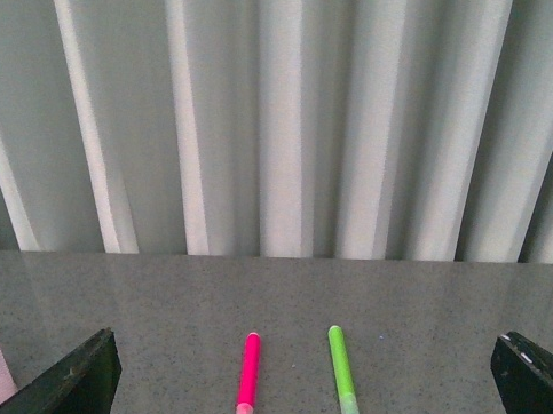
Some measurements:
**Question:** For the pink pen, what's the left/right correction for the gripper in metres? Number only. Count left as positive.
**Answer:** +0.018

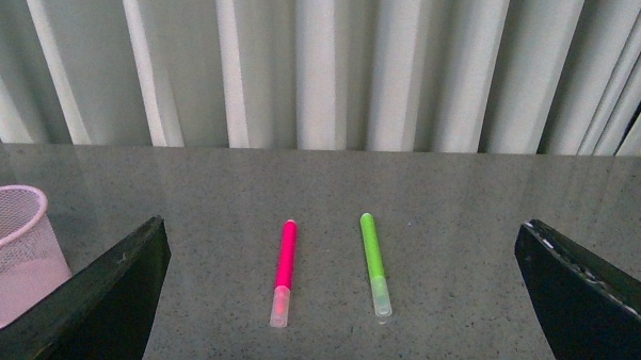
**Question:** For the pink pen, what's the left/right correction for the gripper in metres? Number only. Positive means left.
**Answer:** +0.023

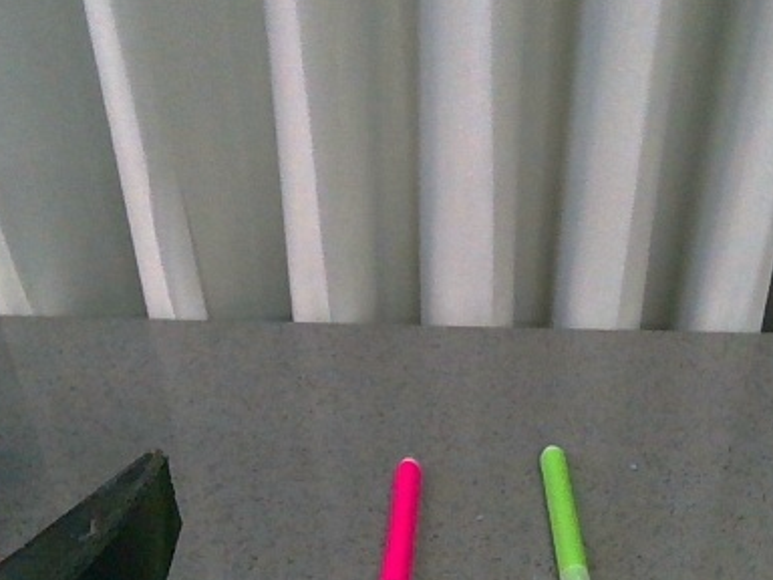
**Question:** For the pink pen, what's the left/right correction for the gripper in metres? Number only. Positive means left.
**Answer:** +0.020

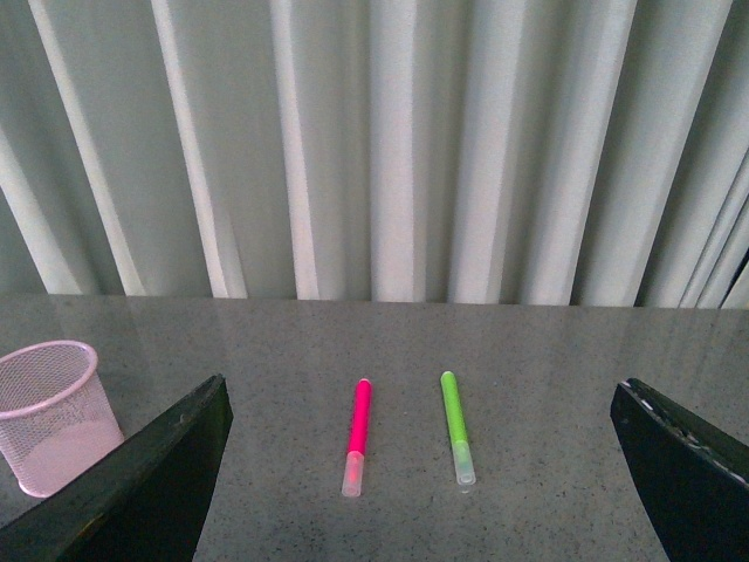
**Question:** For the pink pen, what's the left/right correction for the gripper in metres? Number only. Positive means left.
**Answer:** +0.024

